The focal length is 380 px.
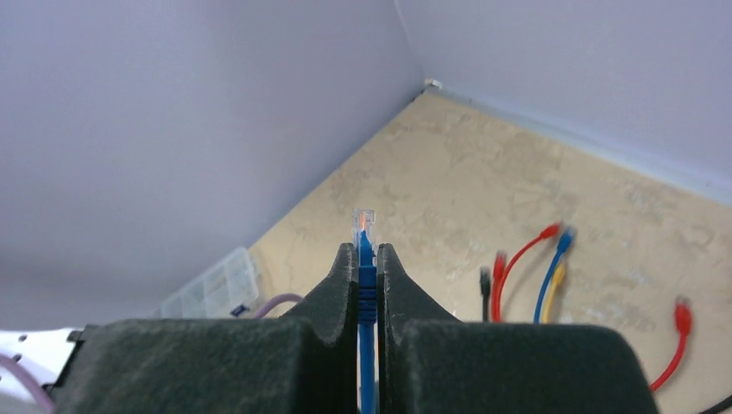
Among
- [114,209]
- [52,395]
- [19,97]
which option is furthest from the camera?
[114,209]

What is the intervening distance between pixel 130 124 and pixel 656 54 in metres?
0.74

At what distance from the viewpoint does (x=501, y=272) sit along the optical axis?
52.1cm

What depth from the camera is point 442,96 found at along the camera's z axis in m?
0.81

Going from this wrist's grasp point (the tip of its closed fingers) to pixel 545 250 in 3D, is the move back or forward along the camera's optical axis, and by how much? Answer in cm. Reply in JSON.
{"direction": "forward", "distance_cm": 36.7}

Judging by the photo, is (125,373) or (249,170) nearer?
(125,373)

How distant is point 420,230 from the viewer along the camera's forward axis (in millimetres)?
627

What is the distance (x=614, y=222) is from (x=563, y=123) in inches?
7.92

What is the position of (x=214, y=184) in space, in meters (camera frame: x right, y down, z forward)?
(-0.310, -0.055, 0.730)

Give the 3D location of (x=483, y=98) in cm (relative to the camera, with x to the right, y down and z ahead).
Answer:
(22.1, -22.7, 74.6)

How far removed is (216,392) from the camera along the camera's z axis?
31 millimetres

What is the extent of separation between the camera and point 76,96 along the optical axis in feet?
1.80

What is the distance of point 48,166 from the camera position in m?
0.57

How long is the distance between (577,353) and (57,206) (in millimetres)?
778

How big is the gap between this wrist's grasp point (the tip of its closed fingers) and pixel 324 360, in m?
0.11

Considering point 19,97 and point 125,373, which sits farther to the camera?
point 19,97

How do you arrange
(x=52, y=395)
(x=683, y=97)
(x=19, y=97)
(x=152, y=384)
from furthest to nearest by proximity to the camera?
(x=19, y=97) > (x=683, y=97) > (x=52, y=395) > (x=152, y=384)

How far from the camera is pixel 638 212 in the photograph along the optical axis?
491 mm

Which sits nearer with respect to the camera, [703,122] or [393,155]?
[703,122]

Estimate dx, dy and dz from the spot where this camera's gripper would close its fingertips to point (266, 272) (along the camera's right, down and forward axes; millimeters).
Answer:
(-205, 92, 577)

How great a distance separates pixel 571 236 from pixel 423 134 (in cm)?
36.4

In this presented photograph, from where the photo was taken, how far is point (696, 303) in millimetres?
408

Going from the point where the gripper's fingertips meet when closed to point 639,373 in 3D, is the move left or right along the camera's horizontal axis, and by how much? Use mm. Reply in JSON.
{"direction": "right", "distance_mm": 25}

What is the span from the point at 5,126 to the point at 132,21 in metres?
0.23

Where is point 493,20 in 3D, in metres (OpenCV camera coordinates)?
(0.191, -0.305, 0.590)

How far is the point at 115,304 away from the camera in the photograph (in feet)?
2.41

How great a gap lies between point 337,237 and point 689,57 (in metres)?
0.55
